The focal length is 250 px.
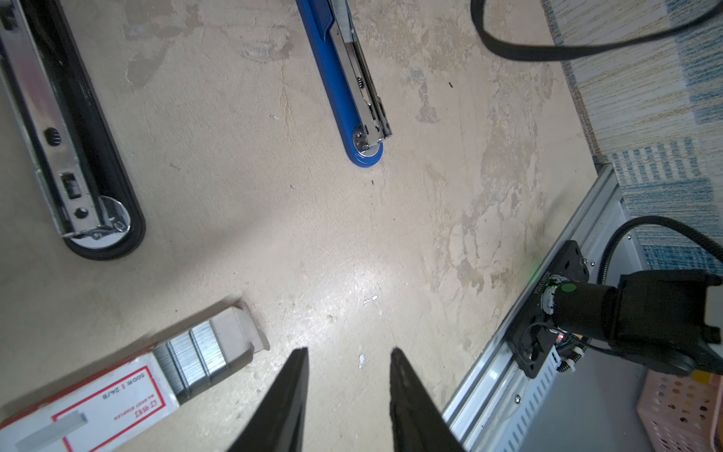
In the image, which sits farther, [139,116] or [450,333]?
[450,333]

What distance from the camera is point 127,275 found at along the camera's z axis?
157 millimetres

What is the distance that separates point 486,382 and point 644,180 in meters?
0.469

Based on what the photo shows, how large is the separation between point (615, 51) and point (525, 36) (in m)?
0.167

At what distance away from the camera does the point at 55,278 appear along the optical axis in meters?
0.143

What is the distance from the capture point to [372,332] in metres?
0.231

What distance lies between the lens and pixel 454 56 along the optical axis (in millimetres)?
297

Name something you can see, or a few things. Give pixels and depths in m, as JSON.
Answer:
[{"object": "black stapler", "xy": [70, 137], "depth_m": 0.127}, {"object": "staples", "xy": [195, 351], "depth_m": 0.168}]

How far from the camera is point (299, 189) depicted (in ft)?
0.679

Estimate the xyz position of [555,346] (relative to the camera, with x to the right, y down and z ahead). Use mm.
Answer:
(298, 171, 359)

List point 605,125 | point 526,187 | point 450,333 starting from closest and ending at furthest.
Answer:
point 450,333, point 526,187, point 605,125

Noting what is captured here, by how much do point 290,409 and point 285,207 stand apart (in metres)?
0.148

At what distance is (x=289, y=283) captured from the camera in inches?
7.87

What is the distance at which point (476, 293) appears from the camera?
29.3cm

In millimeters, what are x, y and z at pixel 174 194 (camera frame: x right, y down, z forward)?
(-115, -15, 170)

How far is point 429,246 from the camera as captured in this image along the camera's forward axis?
0.871 feet

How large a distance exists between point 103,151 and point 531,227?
0.448m

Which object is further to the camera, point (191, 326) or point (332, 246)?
point (332, 246)
